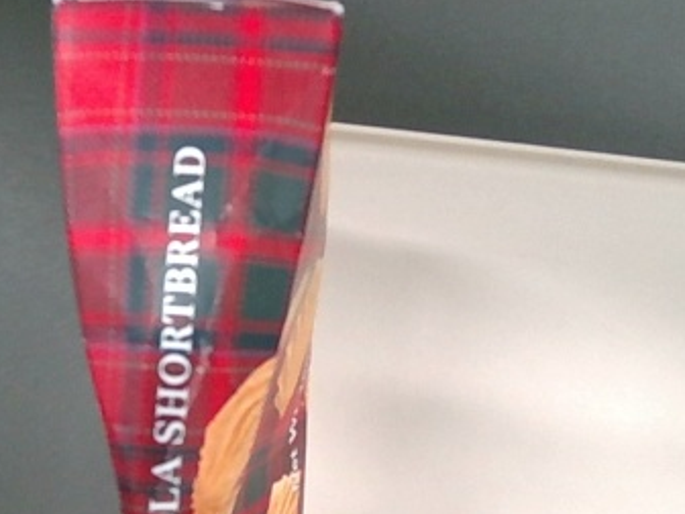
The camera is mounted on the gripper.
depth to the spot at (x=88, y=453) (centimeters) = 35
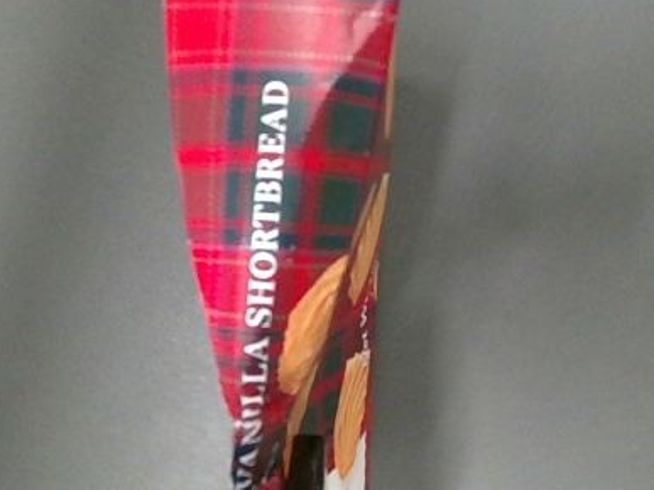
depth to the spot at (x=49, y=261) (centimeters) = 29
